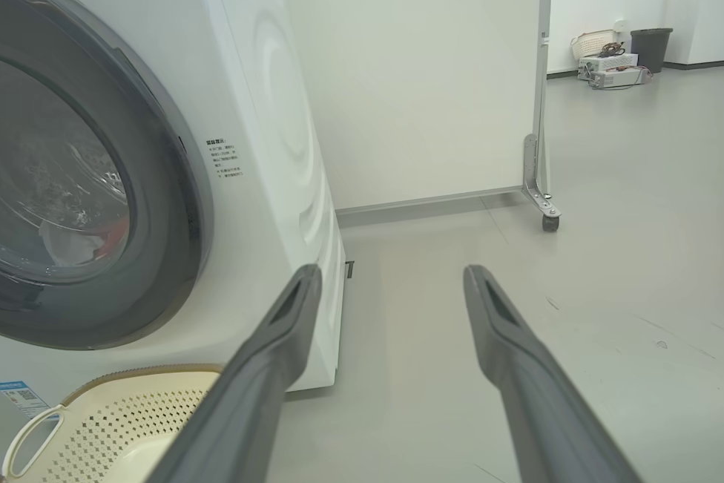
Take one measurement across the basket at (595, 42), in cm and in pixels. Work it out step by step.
True span ≈ 31.8 cm
Endpoints: (572, 49), (616, 36)
Span in the image = √((616 - 572)² + (49 - 36)²) = 46 px
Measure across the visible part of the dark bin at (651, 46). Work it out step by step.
True span ≈ 26.3 cm
Endpoints: (651, 29), (651, 71)
Span in the image = 71 - 29 = 42 px
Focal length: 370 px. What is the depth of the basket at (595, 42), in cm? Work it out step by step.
Distance = focal length · true span / span in the image = 370 · 31.8 / 46 = 255.8 cm
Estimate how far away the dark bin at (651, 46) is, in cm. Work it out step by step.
Distance = focal length · true span / span in the image = 370 · 26.3 / 42 = 231.7 cm
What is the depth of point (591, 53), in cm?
256.4
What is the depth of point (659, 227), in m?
0.98
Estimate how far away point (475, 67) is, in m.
0.91
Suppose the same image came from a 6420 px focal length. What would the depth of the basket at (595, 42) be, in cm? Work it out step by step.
Distance = focal length · true span / span in the image = 6420 · 31.8 / 46 = 4438.2 cm
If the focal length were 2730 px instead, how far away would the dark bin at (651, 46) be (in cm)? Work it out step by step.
Distance = focal length · true span / span in the image = 2730 · 26.3 / 42 = 1709.5 cm
